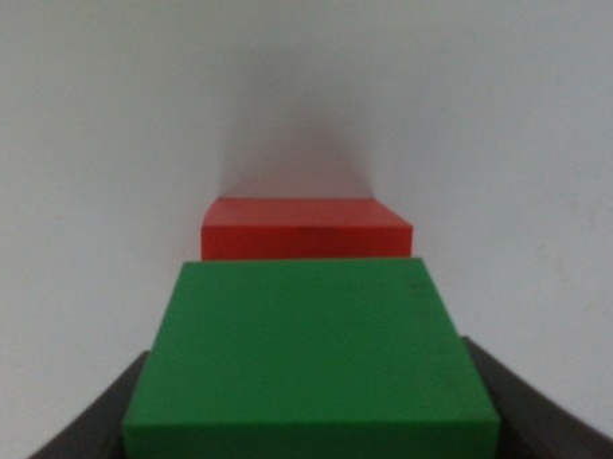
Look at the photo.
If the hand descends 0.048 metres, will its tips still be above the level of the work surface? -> Yes
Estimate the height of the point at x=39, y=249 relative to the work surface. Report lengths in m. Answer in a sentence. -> It's 0.000 metres up.
